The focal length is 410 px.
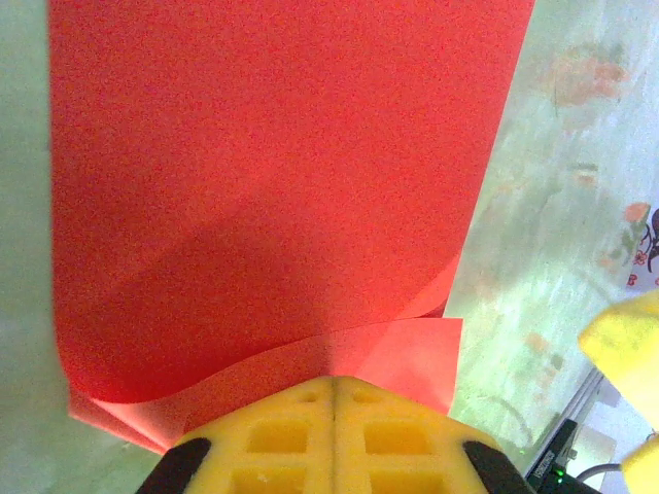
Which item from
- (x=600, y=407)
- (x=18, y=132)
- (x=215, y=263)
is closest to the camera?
(x=18, y=132)

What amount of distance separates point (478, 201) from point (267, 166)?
85 millimetres

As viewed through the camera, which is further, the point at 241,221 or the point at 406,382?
the point at 406,382

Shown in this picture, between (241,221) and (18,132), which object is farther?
(241,221)

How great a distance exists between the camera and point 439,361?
0.129 metres

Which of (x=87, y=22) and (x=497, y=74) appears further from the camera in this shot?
(x=497, y=74)

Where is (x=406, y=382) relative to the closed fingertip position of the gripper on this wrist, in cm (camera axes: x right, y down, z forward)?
(2.1, 1.0, 2.2)

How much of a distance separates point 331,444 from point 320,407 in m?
0.012

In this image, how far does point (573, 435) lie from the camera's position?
43.5cm

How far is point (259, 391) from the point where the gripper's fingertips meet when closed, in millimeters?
23

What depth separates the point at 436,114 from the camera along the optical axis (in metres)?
0.096

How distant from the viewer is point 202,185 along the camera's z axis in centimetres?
5.9

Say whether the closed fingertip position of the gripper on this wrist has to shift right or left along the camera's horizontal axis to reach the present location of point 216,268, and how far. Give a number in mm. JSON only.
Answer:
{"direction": "left", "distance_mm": 19}

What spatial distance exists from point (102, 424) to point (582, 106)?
21.6cm

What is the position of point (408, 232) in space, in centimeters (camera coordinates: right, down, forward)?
(2.0, -0.4, 10.1)

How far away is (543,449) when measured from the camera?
36.7cm

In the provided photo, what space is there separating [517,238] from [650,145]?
1.000ft

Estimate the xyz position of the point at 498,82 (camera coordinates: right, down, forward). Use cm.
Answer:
(4.9, -4.8, 11.7)

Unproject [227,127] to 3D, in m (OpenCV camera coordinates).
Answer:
(-0.015, -0.018, 0.060)

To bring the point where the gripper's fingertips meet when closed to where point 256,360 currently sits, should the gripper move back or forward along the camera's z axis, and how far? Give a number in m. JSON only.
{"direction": "back", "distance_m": 0.020}

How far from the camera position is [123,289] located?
0.055 meters

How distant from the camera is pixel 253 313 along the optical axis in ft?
0.238

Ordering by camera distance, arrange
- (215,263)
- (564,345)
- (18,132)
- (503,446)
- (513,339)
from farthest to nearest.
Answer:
(564,345) → (503,446) → (513,339) → (215,263) → (18,132)

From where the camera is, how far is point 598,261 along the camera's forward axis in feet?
1.052

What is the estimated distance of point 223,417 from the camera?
72 millimetres

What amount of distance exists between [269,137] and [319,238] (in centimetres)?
2.3

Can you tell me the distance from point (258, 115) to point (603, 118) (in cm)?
23.0
